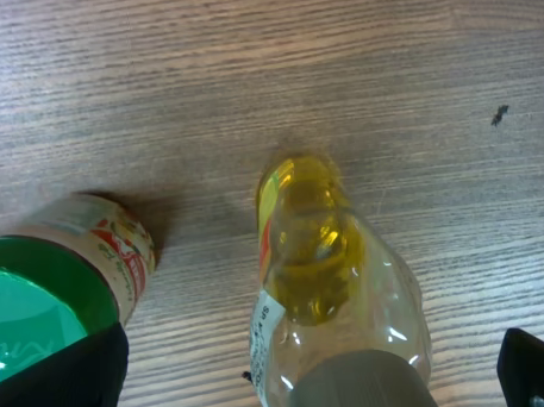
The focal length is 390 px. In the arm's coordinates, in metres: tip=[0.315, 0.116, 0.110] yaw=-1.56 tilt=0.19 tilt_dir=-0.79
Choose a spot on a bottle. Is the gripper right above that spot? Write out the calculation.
Bottle: pixel (338, 329)
Spot straight below the gripper: (282, 204)
Gap right in the picture ≈ 0.004 m
Gap up in the picture ≈ 0.013 m (measured parallel to the ground, though from here the point appears below the landing spot)
Picture right, in the arm's axes = (cos(yaw), sin(yaw)) = (cos(-1.56), sin(-1.56)) = (0.011, -1.000)
Picture up, in the arm's axes = (-sin(yaw), cos(yaw)) = (1.000, 0.011)
Move = gap right × picture right + gap up × picture up = 0.004 × (0.011, -1.000) + 0.013 × (1.000, 0.011) = (0.013, -0.004) m
Goal = tip + move = (0.315, 0.116) + (0.013, -0.004) = (0.328, 0.112) m
Distance to move = √(0.013² + (-0.004)²) = 0.014 m
Lined up (within 0.02 m)? 0.014 < 0.02, so yes
